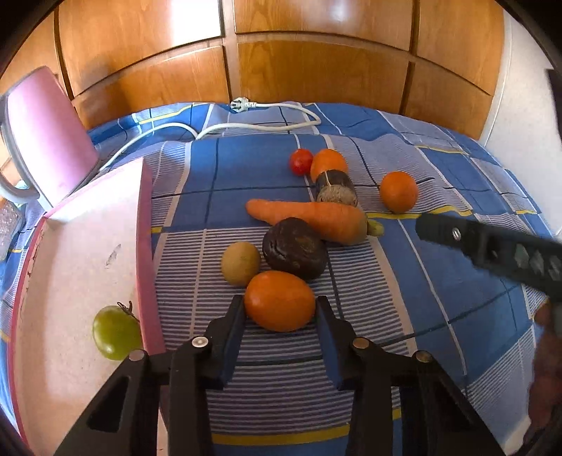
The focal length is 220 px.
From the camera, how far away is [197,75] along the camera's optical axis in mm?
291

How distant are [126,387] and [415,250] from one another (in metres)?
0.202

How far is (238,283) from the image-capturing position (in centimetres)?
12.8

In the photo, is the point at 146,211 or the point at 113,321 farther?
the point at 146,211

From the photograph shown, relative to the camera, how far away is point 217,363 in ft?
0.221

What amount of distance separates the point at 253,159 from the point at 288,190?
6.3 cm

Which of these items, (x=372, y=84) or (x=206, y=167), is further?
(x=372, y=84)

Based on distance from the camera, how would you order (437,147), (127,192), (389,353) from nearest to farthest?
(389,353) → (127,192) → (437,147)

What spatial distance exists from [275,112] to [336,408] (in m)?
0.377

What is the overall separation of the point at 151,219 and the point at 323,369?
0.605 ft

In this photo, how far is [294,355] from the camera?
108mm

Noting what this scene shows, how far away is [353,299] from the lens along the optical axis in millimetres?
129

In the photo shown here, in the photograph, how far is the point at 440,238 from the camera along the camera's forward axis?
9.7 cm

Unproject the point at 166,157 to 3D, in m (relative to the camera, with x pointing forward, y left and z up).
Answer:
(0.224, 0.139, 0.106)

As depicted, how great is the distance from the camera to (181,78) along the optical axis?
28.6 centimetres

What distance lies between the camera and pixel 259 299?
0.106 meters

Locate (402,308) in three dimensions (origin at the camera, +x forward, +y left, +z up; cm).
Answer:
(12.2, -8.2, -4.2)

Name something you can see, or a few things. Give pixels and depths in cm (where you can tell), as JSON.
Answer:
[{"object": "pink kettle", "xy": [42, 140]}, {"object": "green tomato", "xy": [116, 333], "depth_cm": 8.4}, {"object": "dark beet", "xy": [294, 248], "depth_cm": 12.4}, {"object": "kiwi", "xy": [241, 263], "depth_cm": 12.6}, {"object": "pink tray", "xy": [70, 266]}, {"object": "carrot", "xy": [309, 215], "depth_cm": 14.7}]
